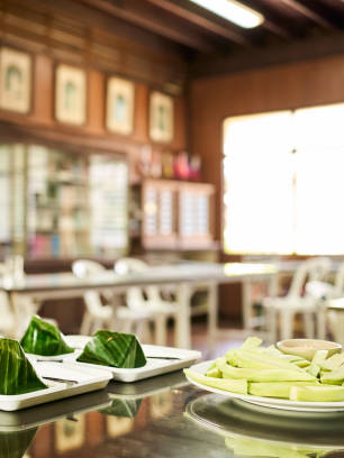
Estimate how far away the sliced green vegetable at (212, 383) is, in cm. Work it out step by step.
Endpoints: (186, 376), (247, 387)
Actual size ≈ 8.3 cm
Size in the image = sqrt((247 - 186)^2 + (387 - 376)^2) = 62 px
Focal length ≈ 630 px
Distance = focal length * actual size / size in the image = 630 * 8.3 / 62 = 84.3 cm
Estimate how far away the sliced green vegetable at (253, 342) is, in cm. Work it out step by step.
Endpoints: (241, 344), (263, 342)
Actual size ≈ 3.4 cm
Size in the image = sqrt((263 - 241)^2 + (344 - 342)^2) = 22 px
Distance = focal length * actual size / size in the image = 630 * 3.4 / 22 = 97.4 cm
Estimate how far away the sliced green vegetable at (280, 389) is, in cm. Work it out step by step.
Endpoints: (247, 385), (323, 385)
Actual size ≈ 9.7 cm
Size in the image = 323 - 247 = 76 px
Distance = focal length * actual size / size in the image = 630 * 9.7 / 76 = 80.4 cm
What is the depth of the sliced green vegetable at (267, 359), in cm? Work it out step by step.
Endpoints: (224, 356), (300, 367)
Actual size ≈ 10.9 cm
Size in the image = sqrt((300 - 224)^2 + (367 - 356)^2) = 77 px
Distance = focal length * actual size / size in the image = 630 * 10.9 / 77 = 89.2 cm
